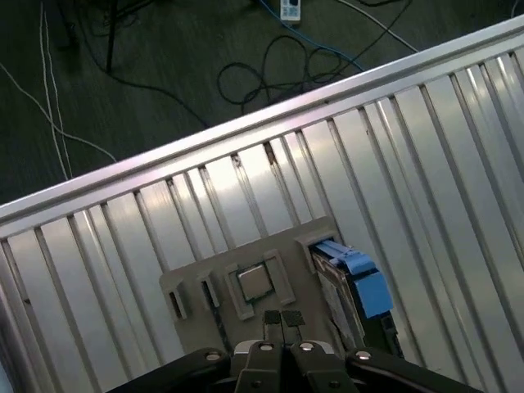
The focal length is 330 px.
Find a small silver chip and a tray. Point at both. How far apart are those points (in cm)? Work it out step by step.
Small silver chip: pixel (255, 282), depth ≈ 35.7 cm
Tray: pixel (197, 274), depth ≈ 36.2 cm
Gap in the image plane ≈ 6.4 cm
Depth gap = 36.2 - 35.7 = 0.5 cm
Total distance = sqrt(gap in the image plane^2 + depth gap^2) = sqrt(6.4^2 + 0.5^2) = 6.4 cm
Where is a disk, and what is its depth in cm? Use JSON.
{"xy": [348, 286], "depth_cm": 22.2}
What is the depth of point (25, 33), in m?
1.212
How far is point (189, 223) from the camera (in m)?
0.375
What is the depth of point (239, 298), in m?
0.356
